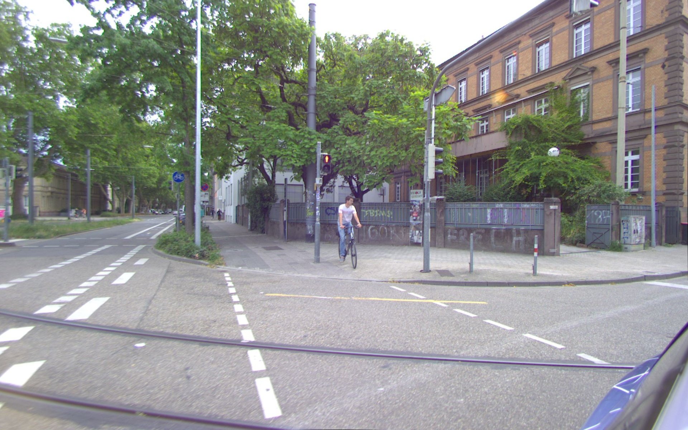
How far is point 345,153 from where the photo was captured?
562 inches

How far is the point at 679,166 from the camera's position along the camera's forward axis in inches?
703

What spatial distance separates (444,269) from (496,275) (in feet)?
4.08

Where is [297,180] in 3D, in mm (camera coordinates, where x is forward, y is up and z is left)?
(15033, 1236, 1772)

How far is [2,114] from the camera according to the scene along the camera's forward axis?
37063mm

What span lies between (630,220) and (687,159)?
7.62 metres

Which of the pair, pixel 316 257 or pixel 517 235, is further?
pixel 517 235

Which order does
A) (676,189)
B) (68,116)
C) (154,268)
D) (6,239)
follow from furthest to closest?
1. (68,116)
2. (676,189)
3. (6,239)
4. (154,268)

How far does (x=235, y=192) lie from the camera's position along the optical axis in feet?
123

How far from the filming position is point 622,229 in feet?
47.0

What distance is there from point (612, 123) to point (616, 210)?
9.52 meters

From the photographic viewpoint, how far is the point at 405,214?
14.5m

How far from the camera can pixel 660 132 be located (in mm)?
18637

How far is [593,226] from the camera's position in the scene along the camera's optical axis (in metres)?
15.1

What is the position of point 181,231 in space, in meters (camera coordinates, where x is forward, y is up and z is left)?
(14.90, -0.84, 6.61)

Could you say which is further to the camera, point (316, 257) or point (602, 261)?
point (602, 261)

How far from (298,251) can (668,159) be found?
19.6m

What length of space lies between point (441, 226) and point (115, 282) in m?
10.7

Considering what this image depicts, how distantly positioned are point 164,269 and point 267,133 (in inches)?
290

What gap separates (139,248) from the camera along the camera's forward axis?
1501 cm

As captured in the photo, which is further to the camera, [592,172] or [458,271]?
[592,172]

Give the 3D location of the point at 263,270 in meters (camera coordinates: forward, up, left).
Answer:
(9.70, -1.56, 2.08)

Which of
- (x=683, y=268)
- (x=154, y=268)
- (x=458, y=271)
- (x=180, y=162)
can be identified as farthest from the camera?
(x=180, y=162)
